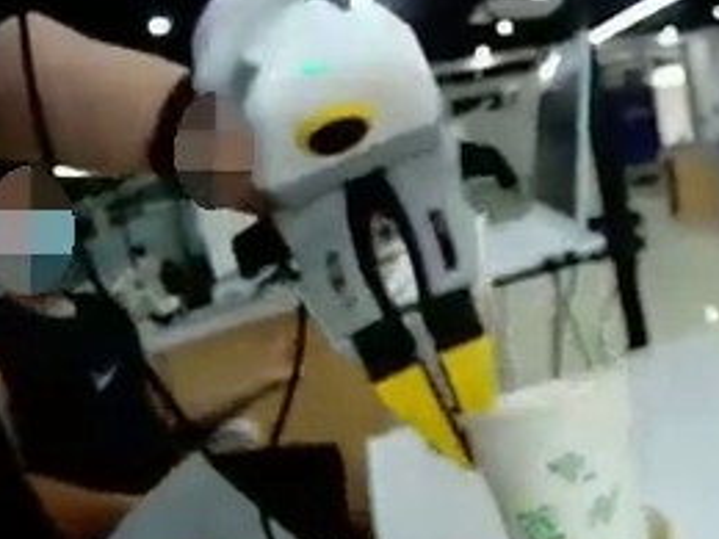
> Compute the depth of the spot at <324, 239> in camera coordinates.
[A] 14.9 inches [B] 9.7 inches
B
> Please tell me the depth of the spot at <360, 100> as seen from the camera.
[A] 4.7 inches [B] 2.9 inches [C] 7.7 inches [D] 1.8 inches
C
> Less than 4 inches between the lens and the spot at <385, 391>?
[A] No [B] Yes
A
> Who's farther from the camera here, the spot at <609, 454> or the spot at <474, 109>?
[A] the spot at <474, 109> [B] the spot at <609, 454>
A
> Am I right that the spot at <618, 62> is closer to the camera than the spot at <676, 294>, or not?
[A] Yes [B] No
B
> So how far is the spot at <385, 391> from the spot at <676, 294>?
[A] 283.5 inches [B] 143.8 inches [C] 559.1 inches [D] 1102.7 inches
B
